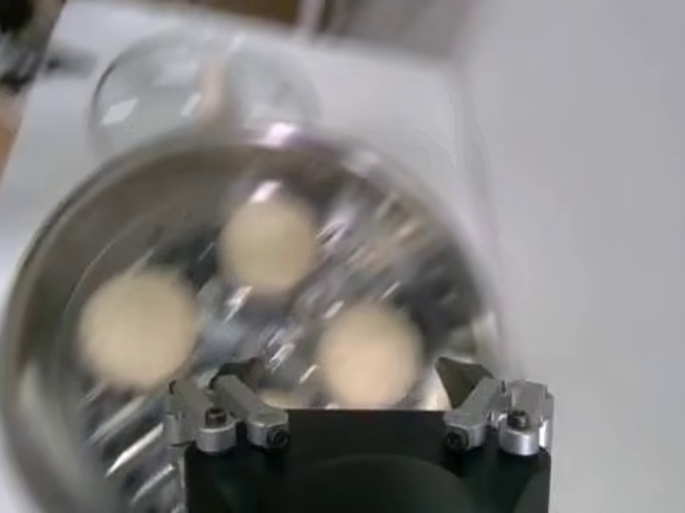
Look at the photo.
Report the depth difference of the surface at x=321, y=131 with respect to the surface at x=318, y=207. (in inches) Number only. Answer: 10.7
In this image, is the surface at x=101, y=89 over 30 inches away from the camera? Answer: no
distance camera the surface at x=540, y=154
(in inches) Number only. Answer: 22.3
